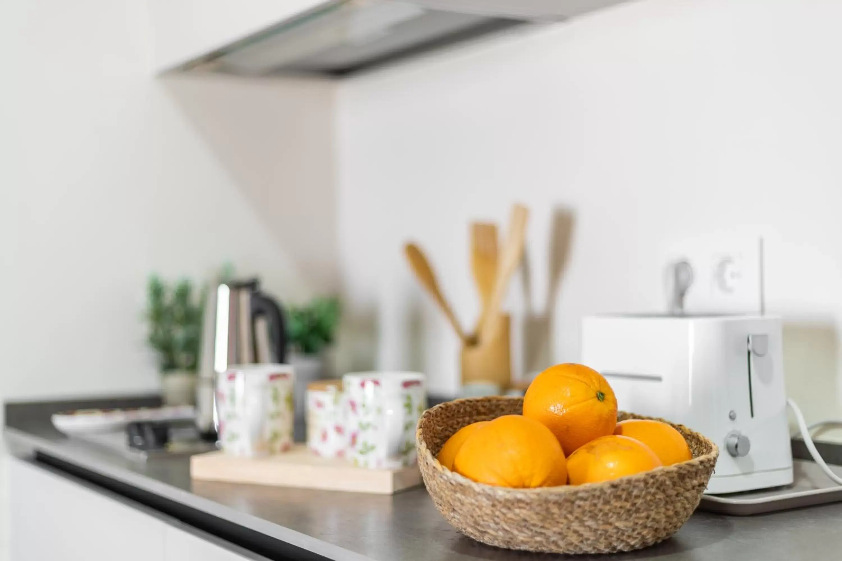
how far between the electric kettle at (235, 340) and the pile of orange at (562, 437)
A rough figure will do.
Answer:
71 centimetres.
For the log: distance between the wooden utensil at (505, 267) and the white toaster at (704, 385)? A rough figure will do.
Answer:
53 centimetres.
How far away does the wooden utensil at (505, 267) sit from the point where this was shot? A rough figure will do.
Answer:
194 centimetres.
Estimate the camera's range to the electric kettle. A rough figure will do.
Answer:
194 centimetres.
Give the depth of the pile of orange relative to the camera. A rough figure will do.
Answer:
135 centimetres.
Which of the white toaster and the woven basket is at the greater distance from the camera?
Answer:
The white toaster.
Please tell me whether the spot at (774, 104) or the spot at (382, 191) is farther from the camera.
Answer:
The spot at (382, 191).
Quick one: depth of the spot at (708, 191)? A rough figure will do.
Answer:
170 centimetres.
